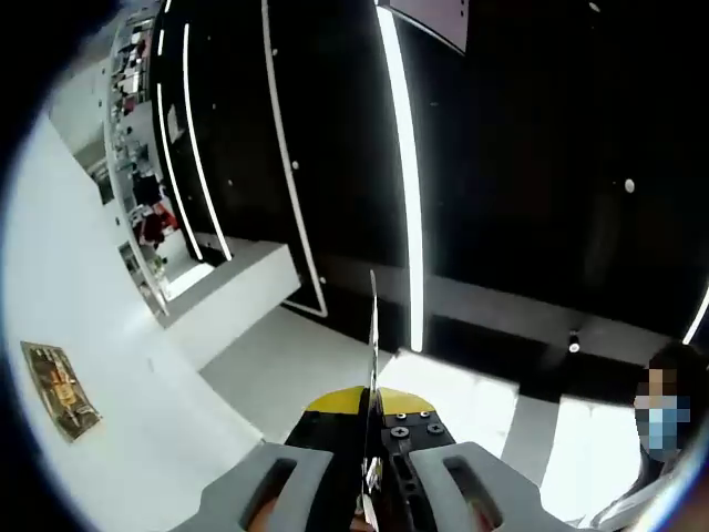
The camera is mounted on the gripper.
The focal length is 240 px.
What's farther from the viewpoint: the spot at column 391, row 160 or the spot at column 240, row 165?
The spot at column 240, row 165 sits farther back.
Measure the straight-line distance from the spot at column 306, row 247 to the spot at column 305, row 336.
Around 1.24 m.
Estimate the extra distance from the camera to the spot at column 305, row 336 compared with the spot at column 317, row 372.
Around 0.52 m, I think.
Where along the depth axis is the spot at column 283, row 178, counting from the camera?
Maybe 2.58 m.
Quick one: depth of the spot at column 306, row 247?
About 2.96 m.
